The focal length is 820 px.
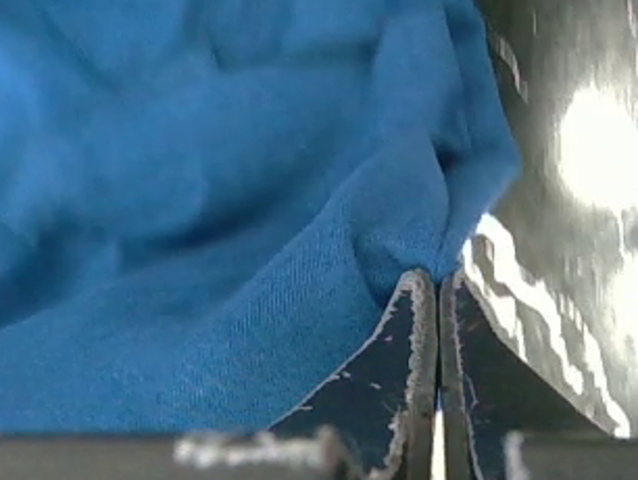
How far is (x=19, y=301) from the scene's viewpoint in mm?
319

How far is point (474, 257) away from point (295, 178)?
7.3 centimetres

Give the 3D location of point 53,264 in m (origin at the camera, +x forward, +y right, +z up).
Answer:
(0.326, -0.098, -0.008)

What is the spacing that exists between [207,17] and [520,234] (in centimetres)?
13.9

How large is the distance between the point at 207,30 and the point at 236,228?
72 mm

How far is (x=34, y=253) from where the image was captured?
0.329 meters

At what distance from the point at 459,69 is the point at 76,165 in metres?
0.145

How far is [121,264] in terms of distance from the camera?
0.314 m

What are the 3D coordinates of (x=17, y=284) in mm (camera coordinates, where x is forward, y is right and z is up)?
(325, -110, -16)

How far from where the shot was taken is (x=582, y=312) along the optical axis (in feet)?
0.984

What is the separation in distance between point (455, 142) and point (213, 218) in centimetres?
9.3

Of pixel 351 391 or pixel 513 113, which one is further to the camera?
pixel 513 113

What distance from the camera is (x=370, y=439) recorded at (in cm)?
7.9

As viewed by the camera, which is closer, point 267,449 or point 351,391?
point 267,449

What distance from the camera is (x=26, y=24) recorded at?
313 mm

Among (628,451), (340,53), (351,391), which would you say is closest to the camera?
(628,451)

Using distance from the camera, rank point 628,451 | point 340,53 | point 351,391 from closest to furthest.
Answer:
point 628,451 → point 351,391 → point 340,53

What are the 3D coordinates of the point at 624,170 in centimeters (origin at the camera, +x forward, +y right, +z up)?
(28.5, 11.1, 2.5)

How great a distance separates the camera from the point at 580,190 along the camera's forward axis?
0.954 feet

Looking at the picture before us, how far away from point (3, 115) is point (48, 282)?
0.064 metres

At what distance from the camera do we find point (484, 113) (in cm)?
27.6

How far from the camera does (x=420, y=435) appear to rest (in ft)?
0.267
